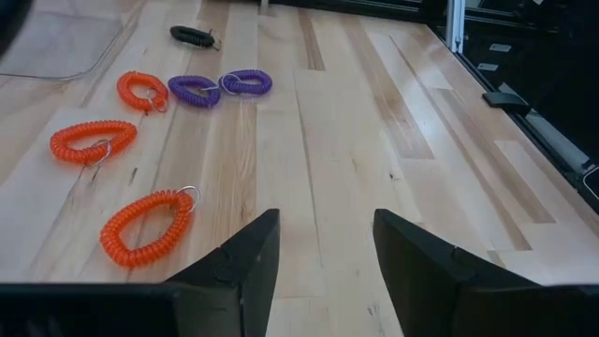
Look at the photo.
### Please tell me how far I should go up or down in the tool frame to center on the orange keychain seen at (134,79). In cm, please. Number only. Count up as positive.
3.9

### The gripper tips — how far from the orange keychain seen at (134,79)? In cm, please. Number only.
29.4

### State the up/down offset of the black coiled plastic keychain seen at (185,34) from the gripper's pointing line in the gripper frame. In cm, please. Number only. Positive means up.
8.9

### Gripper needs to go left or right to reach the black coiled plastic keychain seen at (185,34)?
left

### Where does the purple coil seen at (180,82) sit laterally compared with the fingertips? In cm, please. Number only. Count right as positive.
-13.9

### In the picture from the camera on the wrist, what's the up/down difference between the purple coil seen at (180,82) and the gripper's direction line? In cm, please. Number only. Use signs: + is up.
3.4

